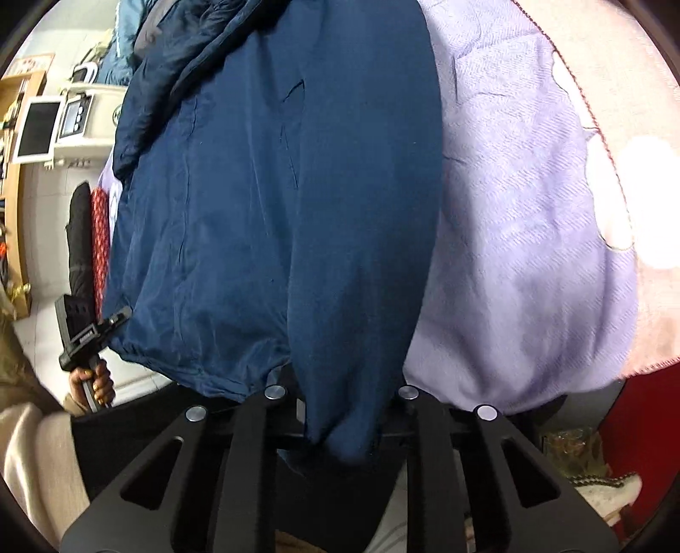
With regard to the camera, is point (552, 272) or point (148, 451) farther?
point (552, 272)

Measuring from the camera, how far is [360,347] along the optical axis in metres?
0.084

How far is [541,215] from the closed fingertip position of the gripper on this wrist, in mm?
115

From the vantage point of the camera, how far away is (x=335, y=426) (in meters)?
0.079

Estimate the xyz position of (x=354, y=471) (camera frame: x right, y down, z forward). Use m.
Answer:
(0.006, 0.065, 0.073)

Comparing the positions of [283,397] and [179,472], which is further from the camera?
[283,397]

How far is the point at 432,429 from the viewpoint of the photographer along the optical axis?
63 millimetres

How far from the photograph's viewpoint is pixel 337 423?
0.260 ft

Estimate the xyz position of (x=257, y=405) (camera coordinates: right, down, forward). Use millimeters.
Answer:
(-26, 40, 76)

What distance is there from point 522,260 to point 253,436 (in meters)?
0.120

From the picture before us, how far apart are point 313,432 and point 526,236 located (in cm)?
11.2

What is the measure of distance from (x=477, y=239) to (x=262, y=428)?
0.366 ft

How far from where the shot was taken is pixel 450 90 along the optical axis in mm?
87

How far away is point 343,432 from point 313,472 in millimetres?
22

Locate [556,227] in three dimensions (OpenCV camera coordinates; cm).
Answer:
(9.0, -2.2, 7.7)

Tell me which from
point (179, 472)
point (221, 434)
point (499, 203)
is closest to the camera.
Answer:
point (179, 472)

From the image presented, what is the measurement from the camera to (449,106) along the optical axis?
0.091 meters

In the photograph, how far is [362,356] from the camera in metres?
0.084

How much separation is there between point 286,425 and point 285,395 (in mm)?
12

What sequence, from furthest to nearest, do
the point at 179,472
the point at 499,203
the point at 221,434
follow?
the point at 499,203 > the point at 221,434 > the point at 179,472

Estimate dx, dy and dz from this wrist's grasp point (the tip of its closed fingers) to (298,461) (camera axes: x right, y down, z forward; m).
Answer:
(-0.015, 0.030, -0.050)

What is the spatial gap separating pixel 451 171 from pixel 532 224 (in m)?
0.043

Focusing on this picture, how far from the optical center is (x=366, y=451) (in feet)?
0.237

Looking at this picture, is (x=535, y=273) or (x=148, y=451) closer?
(x=148, y=451)

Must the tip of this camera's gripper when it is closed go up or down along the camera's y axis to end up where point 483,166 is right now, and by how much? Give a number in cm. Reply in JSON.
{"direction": "up", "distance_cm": 8.4}

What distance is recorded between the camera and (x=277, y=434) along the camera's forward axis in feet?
0.228

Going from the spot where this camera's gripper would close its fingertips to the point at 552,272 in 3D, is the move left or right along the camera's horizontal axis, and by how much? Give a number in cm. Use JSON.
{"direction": "right", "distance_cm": 9.1}
